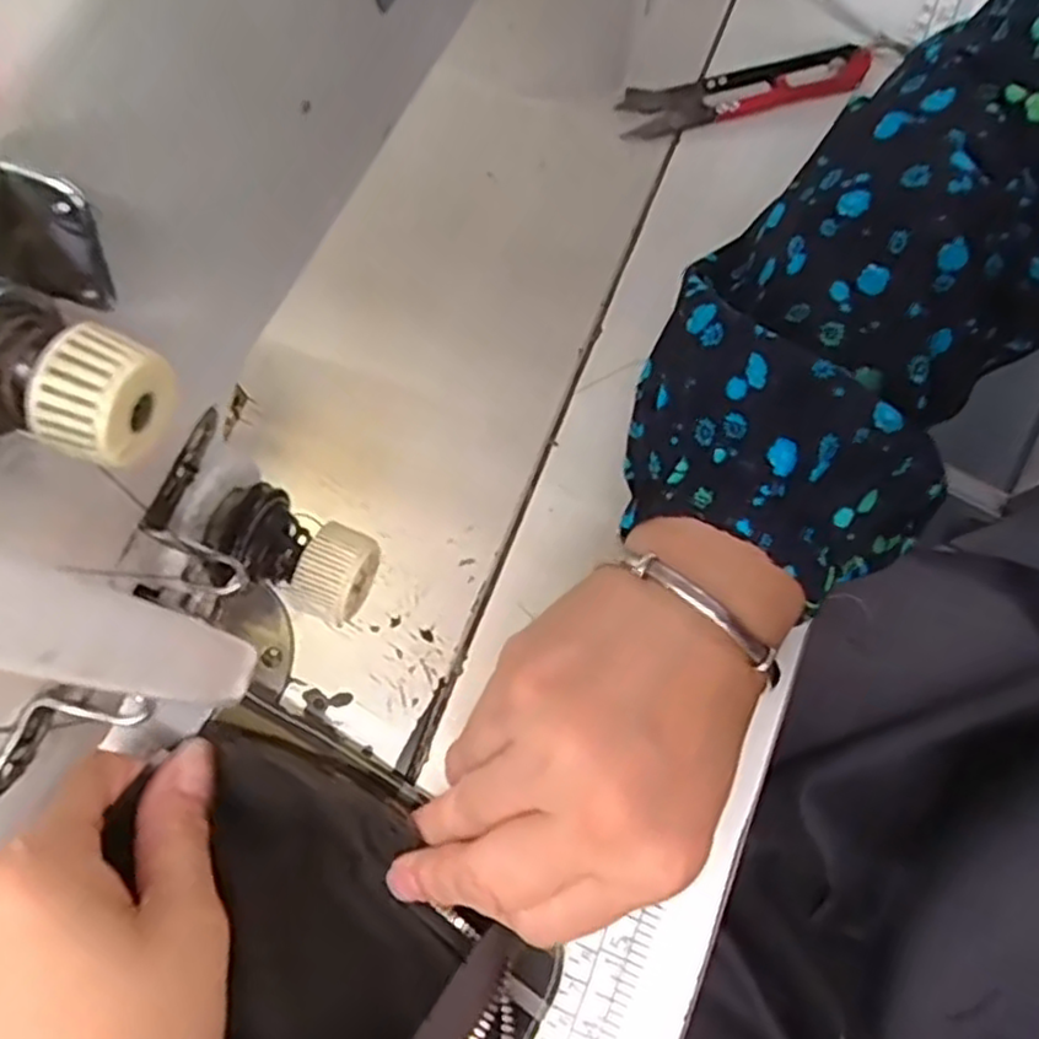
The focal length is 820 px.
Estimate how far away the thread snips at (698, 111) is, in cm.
35.2
